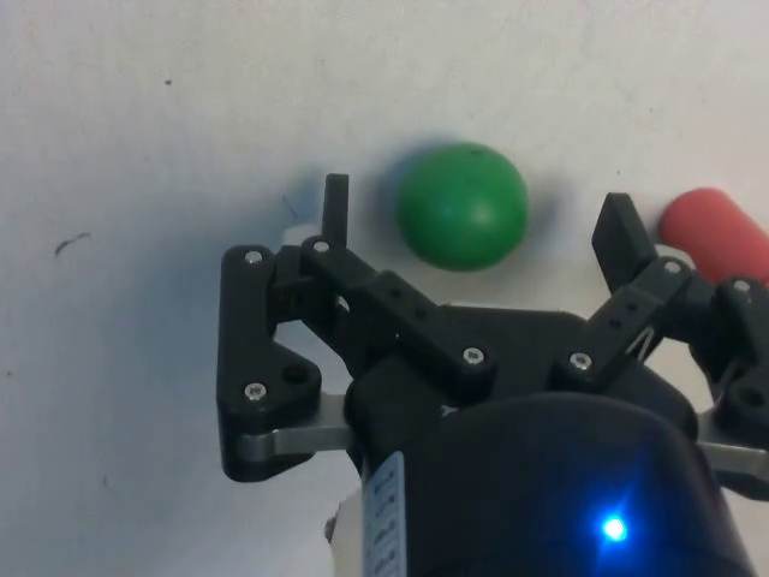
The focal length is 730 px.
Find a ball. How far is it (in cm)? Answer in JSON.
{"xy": [463, 204], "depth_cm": 22.6}
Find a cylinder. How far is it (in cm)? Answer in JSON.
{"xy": [715, 232], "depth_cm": 25.9}
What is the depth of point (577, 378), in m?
0.132
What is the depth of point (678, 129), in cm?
26.1
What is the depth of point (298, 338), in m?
0.300
